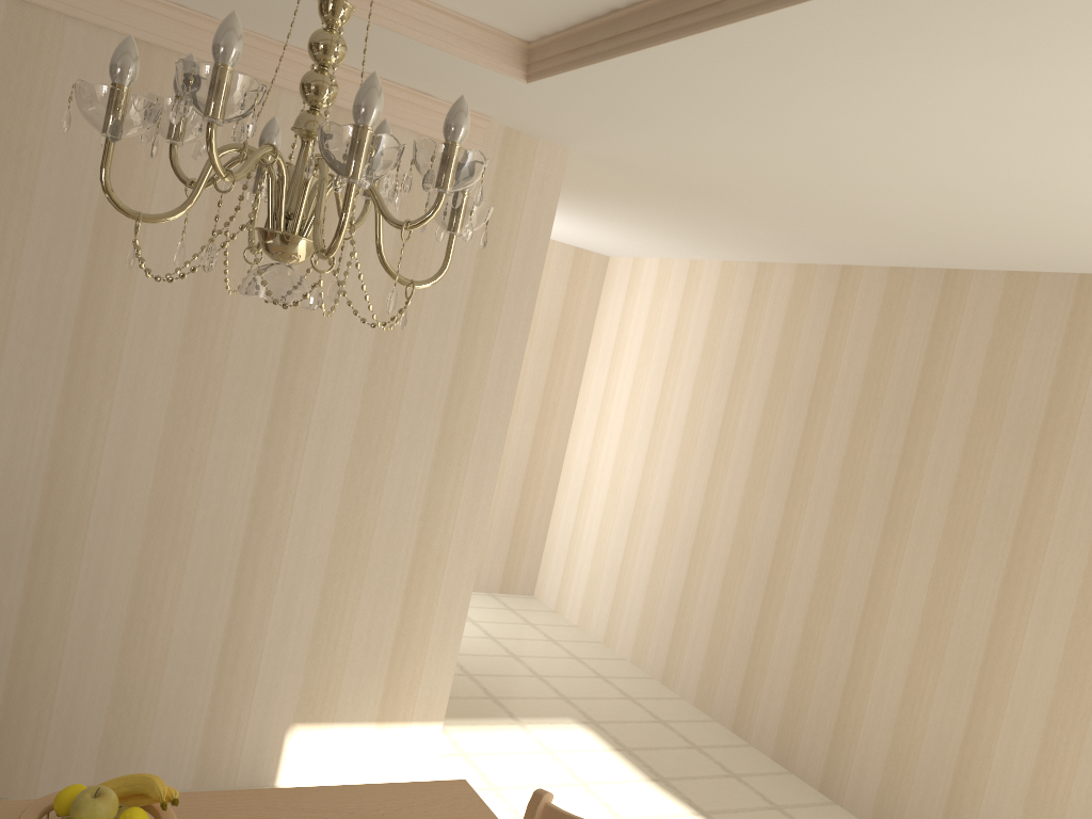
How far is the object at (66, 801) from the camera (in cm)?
150.4
